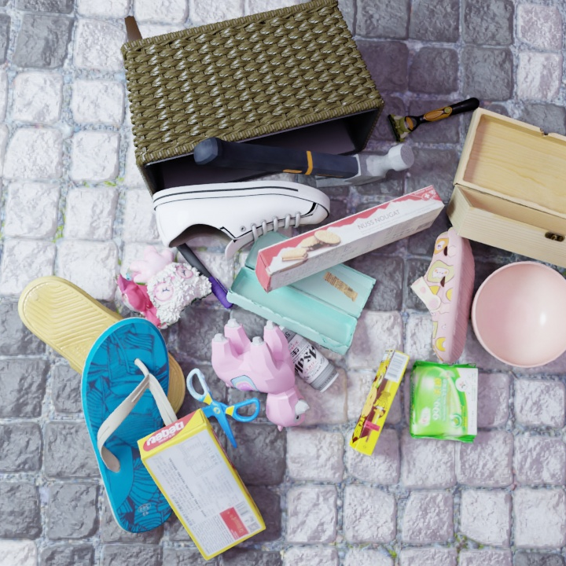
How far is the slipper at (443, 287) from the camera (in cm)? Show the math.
Edges: (454, 228), (435, 353)
Actual size across the line of sight ≈ 18.1 cm
Apparent size = √((454 − 435)² + (353 − 228)²) = 126 px
Focal length ≈ 720 px
Depth = focal length × actual size / apparent size = 720 × 18.1 / 126 = 103.4 cm
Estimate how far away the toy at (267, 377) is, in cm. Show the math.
Edges: (215, 334), (307, 409)
Actual size across the line of sight ≈ 16.3 cm
Apparent size = √((307 − 215)² + (409 − 334)²) = 119 px
Depth = focal length × actual size / apparent size = 720 × 16.3 / 119 = 98.6 cm
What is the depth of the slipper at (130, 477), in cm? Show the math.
Edges: (127, 317), (130, 532)
Actual size across the line of sight ≈ 28.0 cm
Apparent size = √((130 − 127)² + (532 − 317)²) = 215 px
Depth = focal length × actual size / apparent size = 720 × 28.0 / 215 = 93.8 cm
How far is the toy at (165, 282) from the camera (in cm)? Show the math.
Edges: (144, 248), (190, 303)
Actual size across the line of sight ≈ 9.9 cm
Apparent size = √((190 − 144)² + (303 − 248)²) = 72 px
Depth = focal length × actual size / apparent size = 720 × 9.9 / 72 = 99.0 cm
